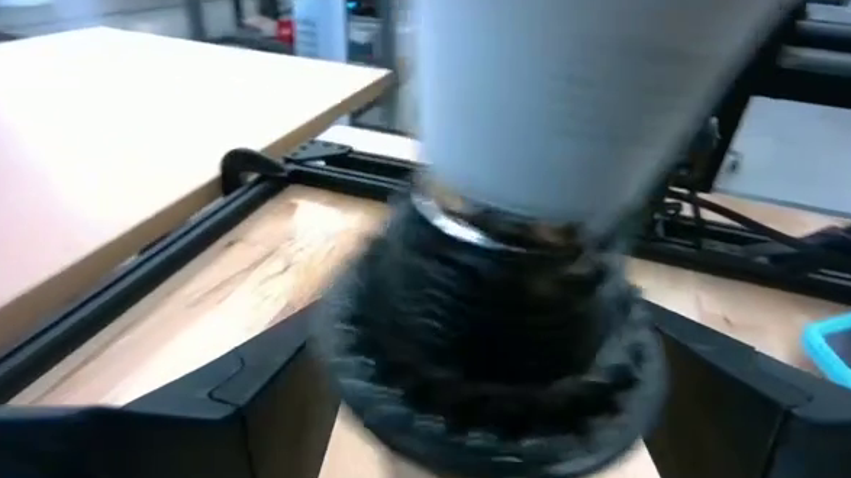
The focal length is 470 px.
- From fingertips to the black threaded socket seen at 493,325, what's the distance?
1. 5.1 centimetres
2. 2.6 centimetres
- 1. 5.1 centimetres
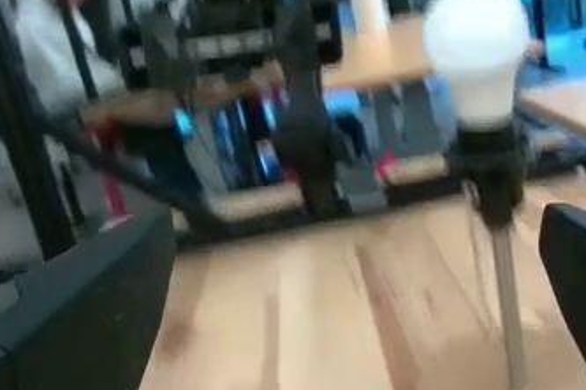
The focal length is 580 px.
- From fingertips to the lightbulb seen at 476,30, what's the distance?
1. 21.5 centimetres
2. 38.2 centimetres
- 1. 21.5 centimetres
